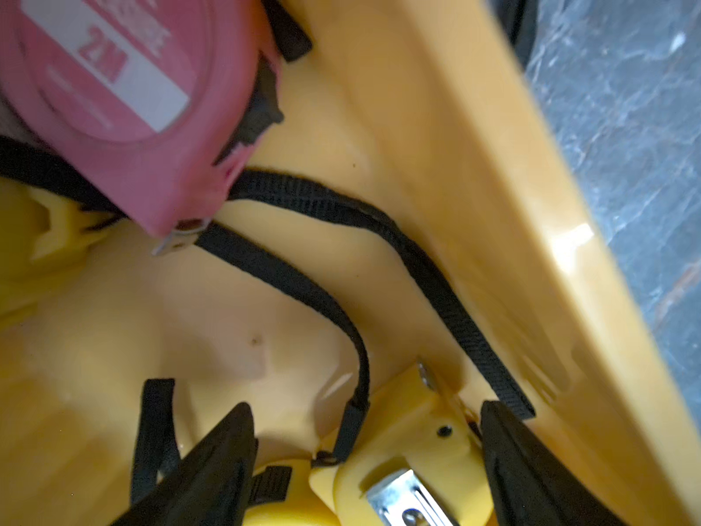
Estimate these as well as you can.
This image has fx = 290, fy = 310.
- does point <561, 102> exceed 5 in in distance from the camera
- No
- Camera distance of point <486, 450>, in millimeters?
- 86 mm
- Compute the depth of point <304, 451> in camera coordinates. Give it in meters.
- 0.118 m
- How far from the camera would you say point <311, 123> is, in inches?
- 3.3 in
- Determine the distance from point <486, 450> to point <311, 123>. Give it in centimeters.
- 10.2 cm
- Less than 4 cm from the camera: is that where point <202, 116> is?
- No
